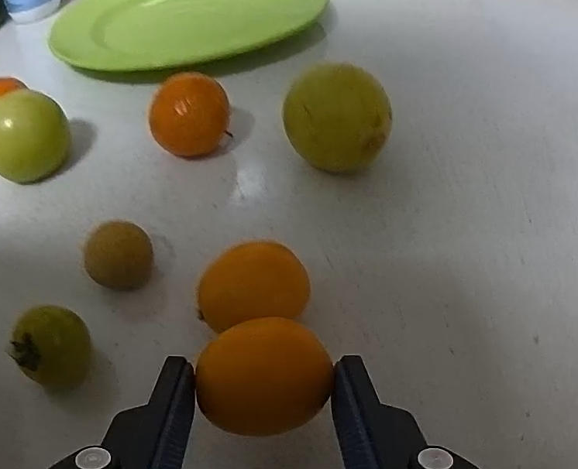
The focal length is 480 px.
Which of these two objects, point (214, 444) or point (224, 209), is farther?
point (224, 209)

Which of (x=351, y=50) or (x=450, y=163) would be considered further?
(x=351, y=50)

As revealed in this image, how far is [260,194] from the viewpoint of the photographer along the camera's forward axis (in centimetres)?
21.6

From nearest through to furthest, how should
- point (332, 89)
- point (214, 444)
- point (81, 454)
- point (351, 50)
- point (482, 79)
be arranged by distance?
point (81, 454) < point (214, 444) < point (332, 89) < point (482, 79) < point (351, 50)

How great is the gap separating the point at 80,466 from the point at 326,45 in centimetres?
30.5

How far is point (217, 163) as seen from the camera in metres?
0.231

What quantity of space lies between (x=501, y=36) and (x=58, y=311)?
36.2 cm

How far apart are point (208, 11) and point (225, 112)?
18.4cm

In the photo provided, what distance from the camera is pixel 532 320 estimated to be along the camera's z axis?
16.8 centimetres

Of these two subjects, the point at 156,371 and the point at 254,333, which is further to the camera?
the point at 156,371

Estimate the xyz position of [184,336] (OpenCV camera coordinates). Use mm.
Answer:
(-38, 37, 168)

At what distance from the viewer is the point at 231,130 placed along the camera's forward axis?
0.817 feet

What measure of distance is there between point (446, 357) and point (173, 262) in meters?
0.113

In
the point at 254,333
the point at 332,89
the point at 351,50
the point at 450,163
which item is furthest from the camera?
the point at 351,50

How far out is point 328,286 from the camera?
0.181 meters

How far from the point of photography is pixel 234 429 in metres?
0.113

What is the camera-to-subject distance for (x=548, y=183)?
0.219m

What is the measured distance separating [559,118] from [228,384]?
10.22 inches

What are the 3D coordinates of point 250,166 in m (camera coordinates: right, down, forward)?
(-0.018, -0.033, 0.228)

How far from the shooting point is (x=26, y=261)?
0.191 meters

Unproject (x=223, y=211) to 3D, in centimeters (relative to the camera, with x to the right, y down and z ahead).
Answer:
(-2.9, -1.0, 20.9)

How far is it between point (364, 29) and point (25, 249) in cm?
27.6

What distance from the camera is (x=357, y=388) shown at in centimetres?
10.0
